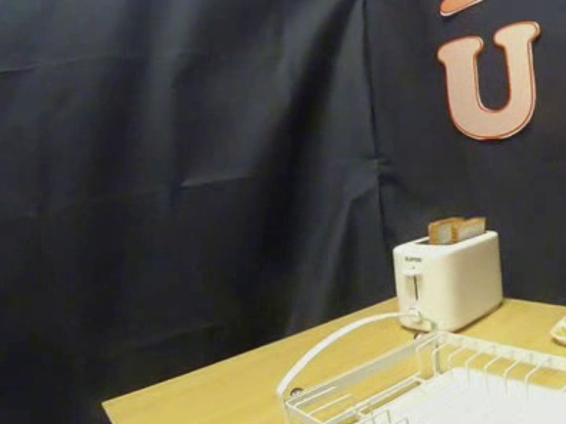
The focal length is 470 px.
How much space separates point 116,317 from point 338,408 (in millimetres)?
667

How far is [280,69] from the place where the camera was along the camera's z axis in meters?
1.175

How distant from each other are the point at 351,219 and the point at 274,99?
40.9 centimetres

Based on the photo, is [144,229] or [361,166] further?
[361,166]

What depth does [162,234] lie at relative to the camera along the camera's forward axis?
105.4 centimetres

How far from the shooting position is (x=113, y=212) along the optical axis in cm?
101.3

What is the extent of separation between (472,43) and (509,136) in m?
0.296

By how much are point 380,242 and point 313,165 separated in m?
0.294

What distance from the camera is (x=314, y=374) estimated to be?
0.633 meters

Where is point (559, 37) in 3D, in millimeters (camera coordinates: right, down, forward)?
(523, -447, 802)

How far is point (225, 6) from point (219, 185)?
53.5 cm

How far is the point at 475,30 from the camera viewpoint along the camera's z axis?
39.31 inches

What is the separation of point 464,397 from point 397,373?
0.112 metres

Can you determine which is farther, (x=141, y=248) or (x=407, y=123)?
(x=407, y=123)

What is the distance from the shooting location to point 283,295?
1157 millimetres

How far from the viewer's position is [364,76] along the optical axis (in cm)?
125.8

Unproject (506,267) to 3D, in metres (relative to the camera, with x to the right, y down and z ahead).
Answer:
(0.495, 0.138, 0.954)

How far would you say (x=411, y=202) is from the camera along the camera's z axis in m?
1.184

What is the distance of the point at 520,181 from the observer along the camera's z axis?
0.910 meters

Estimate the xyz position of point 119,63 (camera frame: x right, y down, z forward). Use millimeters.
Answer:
(-425, -400, 1027)
